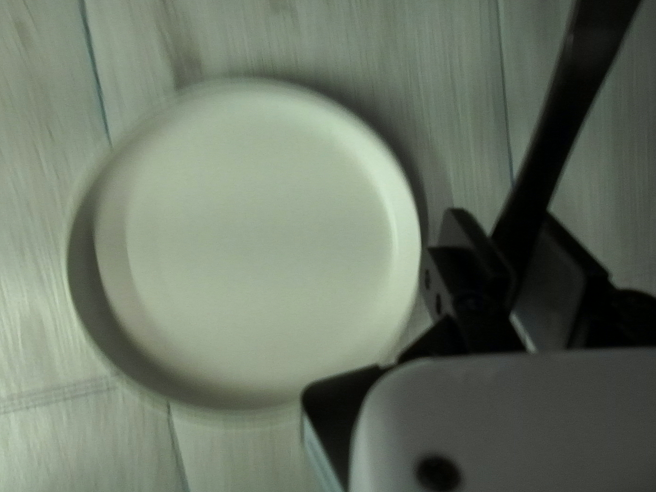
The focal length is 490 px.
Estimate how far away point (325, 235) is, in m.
0.37
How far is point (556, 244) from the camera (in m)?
0.14
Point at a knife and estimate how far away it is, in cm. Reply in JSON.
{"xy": [567, 118], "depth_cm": 11.2}
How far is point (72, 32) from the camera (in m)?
0.32
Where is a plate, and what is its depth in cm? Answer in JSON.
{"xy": [256, 246], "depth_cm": 36.4}
